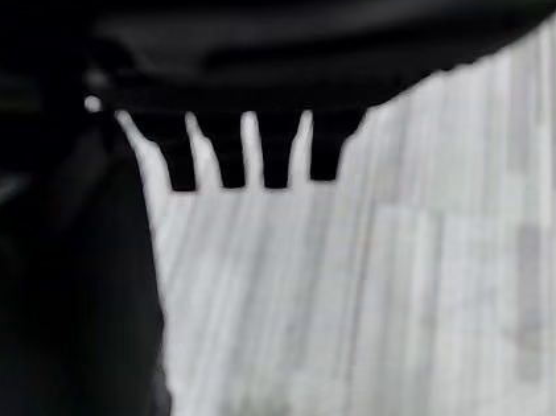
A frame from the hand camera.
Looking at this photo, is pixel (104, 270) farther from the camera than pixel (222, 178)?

No

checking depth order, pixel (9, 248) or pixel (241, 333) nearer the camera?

Pixel (9, 248)

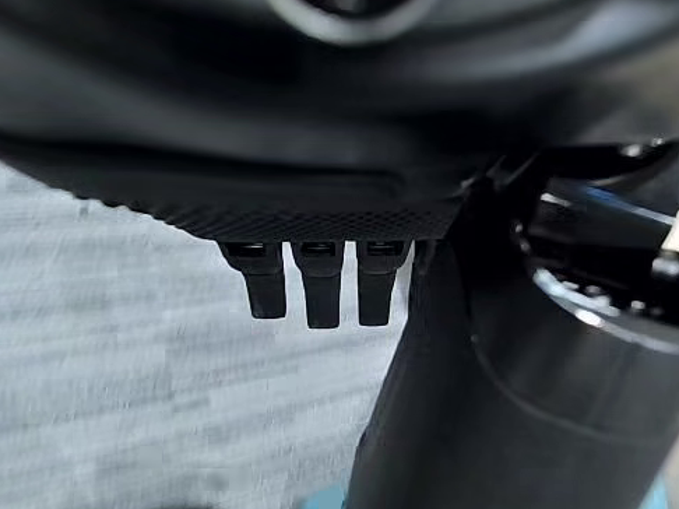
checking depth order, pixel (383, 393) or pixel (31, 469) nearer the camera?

Pixel (383, 393)

